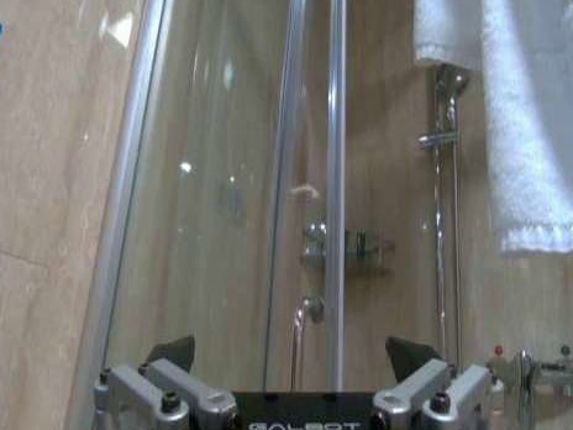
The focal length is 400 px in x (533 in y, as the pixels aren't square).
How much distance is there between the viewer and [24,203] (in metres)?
0.64

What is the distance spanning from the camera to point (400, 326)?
1.24m

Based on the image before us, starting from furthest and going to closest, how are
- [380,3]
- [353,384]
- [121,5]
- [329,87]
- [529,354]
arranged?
[380,3] → [353,384] → [529,354] → [121,5] → [329,87]

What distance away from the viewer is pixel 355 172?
1451mm

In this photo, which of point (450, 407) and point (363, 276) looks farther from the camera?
point (363, 276)

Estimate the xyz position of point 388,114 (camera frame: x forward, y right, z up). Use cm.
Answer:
(142.9, 35.5, 26.4)

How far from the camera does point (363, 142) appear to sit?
1464 mm

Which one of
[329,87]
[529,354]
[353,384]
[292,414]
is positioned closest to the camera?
[292,414]

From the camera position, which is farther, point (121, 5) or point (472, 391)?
point (121, 5)

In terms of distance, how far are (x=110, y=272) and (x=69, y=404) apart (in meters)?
0.17

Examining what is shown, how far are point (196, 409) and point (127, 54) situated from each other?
81.9 cm

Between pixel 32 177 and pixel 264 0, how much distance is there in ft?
2.52

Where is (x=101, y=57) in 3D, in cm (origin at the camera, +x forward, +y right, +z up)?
(77.9, -36.3, 23.2)

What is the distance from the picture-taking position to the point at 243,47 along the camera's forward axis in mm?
1089

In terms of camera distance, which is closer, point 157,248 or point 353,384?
point 157,248

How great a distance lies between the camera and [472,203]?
1202 millimetres

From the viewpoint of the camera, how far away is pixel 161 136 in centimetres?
81.6

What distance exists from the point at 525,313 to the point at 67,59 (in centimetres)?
114.9

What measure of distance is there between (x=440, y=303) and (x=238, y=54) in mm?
775

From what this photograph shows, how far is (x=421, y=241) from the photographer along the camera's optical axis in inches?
49.61

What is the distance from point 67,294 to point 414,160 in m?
1.06

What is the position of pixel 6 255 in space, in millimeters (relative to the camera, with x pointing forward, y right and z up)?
(610, -436, -47)

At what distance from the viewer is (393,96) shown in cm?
142.9
